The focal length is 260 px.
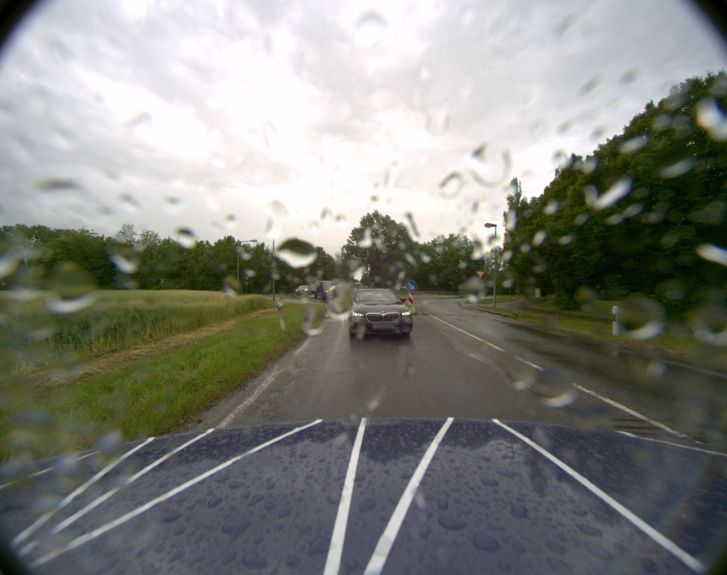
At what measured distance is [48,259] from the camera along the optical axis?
164ft

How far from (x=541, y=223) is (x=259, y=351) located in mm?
18344

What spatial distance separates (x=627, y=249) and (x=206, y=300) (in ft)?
68.3

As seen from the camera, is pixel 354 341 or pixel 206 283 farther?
pixel 206 283

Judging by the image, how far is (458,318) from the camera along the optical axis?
44.3 ft

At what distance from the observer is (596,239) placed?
1169cm

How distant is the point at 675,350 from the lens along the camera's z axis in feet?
22.5

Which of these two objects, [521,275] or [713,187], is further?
[521,275]

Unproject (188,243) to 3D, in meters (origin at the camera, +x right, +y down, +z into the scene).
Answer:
(-42.52, -11.24, 61.57)

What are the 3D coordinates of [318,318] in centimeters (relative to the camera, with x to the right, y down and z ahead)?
(-218, 132, 1207)

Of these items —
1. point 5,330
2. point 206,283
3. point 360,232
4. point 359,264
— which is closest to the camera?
point 5,330

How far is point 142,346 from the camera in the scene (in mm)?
7364

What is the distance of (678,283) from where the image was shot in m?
10.9

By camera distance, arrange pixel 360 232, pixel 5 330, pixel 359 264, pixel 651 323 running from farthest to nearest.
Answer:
pixel 359 264 > pixel 360 232 > pixel 651 323 > pixel 5 330

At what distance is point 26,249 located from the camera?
7283cm

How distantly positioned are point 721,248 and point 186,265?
6692 centimetres

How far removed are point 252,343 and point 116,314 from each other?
4.92 meters

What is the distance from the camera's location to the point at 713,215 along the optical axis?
8643mm

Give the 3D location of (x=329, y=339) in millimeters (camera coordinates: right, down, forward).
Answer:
(-1127, 1553, 8048)

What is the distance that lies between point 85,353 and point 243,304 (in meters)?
7.94

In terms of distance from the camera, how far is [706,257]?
9585 mm

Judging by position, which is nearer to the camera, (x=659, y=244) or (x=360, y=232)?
(x=659, y=244)

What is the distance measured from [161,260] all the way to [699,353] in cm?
6527
